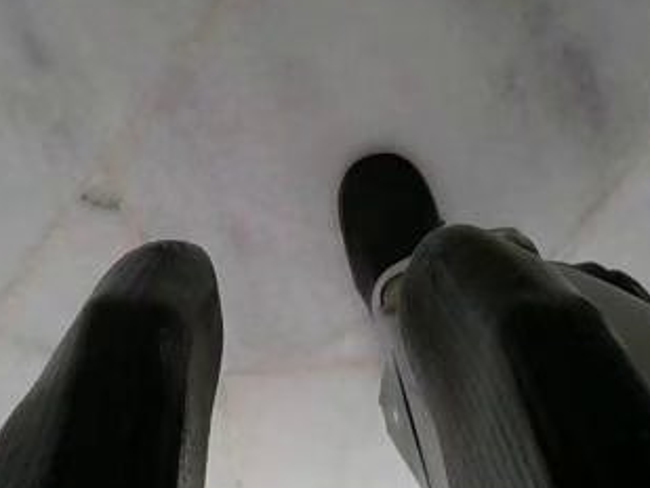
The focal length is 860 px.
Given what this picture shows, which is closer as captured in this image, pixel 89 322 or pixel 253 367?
pixel 89 322

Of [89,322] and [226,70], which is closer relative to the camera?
[89,322]

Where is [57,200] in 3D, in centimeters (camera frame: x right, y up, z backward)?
(-20.8, 3.3, -65.2)

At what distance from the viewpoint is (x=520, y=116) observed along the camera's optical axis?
0.640m

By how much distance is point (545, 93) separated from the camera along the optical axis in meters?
0.638

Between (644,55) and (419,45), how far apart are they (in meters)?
0.162

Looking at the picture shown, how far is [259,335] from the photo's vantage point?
2.153ft

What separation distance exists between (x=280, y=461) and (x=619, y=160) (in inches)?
13.34

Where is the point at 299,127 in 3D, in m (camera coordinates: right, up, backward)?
(-0.019, 0.088, -0.641)

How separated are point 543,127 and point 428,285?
0.572 meters

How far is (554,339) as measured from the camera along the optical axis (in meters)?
0.072

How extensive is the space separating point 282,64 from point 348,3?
66 millimetres

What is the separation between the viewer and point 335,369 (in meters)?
0.657

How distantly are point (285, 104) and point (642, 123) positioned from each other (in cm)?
26.1

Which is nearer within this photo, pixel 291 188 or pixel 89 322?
pixel 89 322

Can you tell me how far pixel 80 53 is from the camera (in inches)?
25.21

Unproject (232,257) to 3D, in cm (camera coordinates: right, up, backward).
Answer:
(-7.1, -1.0, -65.1)

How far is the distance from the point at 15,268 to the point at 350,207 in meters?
0.267

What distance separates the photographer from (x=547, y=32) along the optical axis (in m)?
0.634

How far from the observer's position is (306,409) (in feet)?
2.167

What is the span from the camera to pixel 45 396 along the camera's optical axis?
0.223 feet
